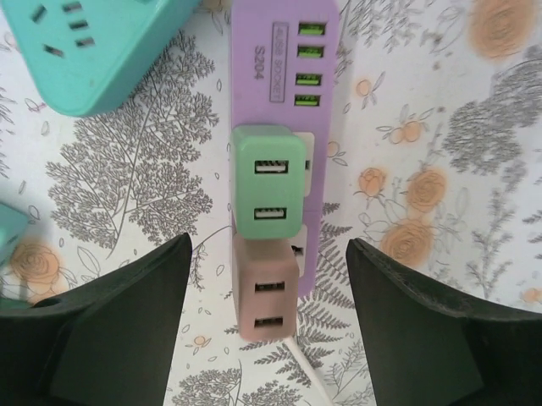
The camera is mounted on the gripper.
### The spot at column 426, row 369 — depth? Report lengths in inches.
2.9

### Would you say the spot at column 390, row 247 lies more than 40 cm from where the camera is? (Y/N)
N.

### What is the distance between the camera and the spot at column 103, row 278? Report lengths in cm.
9.5

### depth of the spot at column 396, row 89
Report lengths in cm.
19.4

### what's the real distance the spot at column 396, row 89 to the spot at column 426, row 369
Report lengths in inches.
6.5

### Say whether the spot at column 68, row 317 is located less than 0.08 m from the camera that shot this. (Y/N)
Y.

